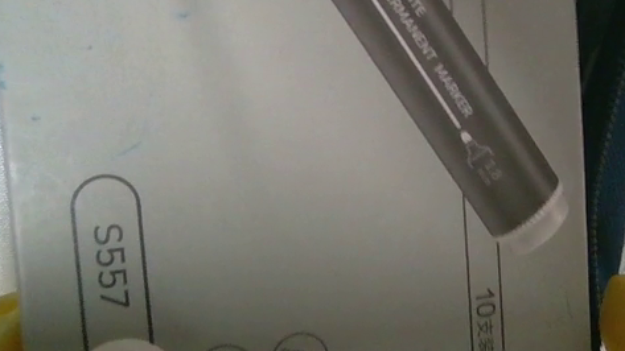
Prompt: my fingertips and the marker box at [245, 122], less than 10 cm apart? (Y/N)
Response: Y

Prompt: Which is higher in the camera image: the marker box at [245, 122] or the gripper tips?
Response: the marker box at [245, 122]

